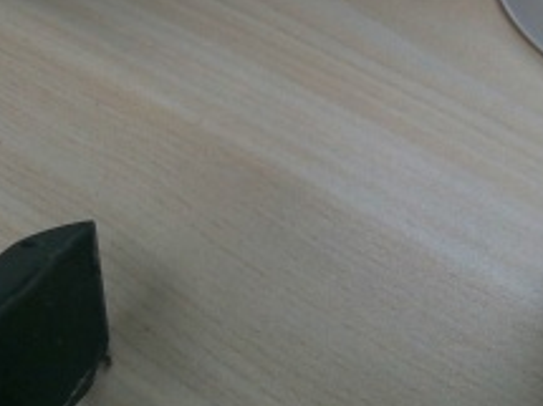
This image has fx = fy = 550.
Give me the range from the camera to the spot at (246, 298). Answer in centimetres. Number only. 10.1
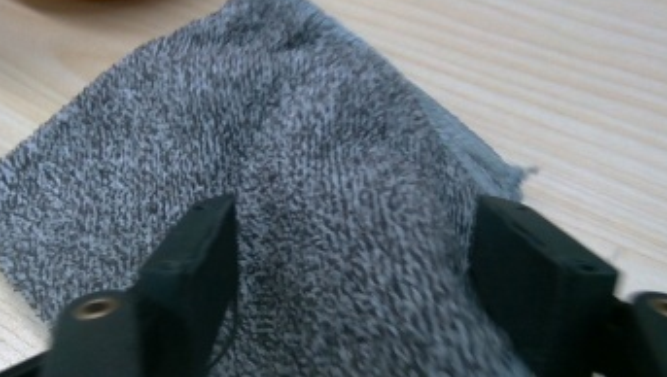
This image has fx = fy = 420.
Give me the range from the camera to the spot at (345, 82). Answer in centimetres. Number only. 13.4
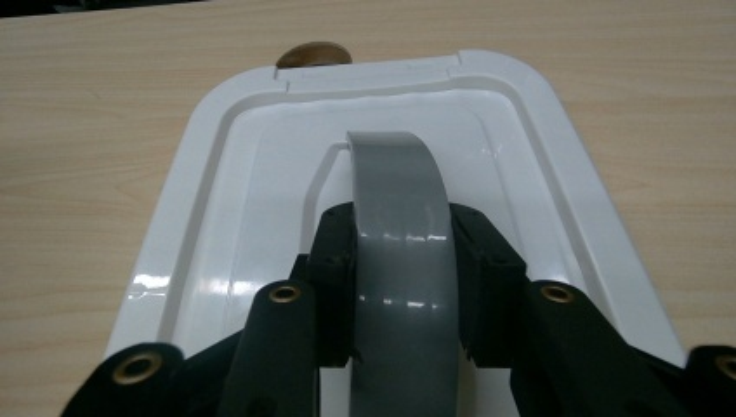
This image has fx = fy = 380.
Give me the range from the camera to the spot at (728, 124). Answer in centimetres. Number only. 17.7
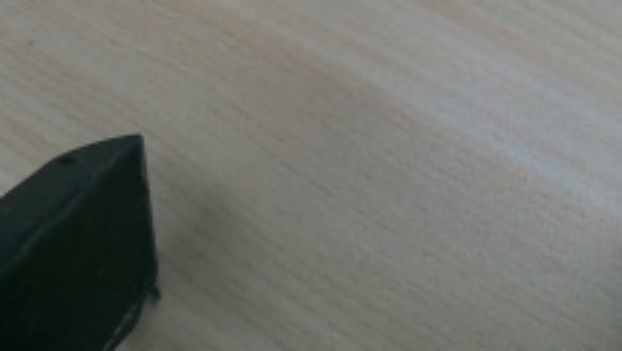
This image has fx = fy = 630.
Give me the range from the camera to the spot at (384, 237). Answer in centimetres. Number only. 10.1
